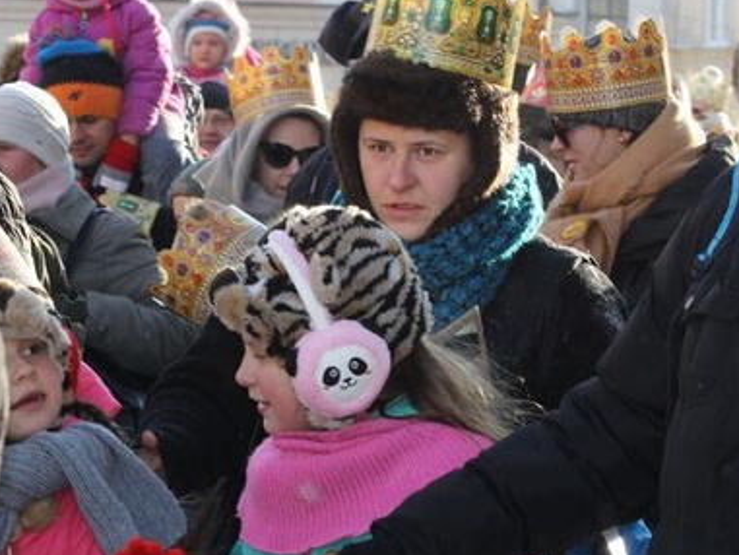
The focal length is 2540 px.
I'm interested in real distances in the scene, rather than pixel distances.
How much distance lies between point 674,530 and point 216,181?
3.74m

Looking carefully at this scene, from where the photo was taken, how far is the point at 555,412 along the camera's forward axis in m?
4.33

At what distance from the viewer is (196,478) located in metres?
5.07

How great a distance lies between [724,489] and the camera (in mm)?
3875

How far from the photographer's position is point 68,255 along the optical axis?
6577mm

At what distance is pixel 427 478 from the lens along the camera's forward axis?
4.47m

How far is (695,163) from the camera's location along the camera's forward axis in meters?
6.84

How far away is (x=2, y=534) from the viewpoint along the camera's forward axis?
177 inches

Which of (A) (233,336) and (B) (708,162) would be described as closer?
(A) (233,336)

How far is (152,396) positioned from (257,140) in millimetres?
2493

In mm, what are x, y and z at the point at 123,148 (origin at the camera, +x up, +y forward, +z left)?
(431, 8492, 823)

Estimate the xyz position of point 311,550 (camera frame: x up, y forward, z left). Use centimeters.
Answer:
(-48, 446, 10)

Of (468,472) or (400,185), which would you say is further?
(400,185)

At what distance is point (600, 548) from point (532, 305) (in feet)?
3.00

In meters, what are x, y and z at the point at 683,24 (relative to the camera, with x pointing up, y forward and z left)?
(5.91, 59.37, -7.33)

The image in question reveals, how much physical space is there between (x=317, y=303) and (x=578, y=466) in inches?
22.8

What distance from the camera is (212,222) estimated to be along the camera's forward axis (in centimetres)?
609

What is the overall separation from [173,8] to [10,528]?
84.8ft

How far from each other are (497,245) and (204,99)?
5.23 metres

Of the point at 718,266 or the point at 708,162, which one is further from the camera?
the point at 708,162

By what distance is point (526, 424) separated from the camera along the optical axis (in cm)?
460

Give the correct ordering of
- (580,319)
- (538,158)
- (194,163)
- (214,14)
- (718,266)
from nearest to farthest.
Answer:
(718,266) → (580,319) → (538,158) → (194,163) → (214,14)

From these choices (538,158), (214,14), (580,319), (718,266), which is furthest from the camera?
(214,14)
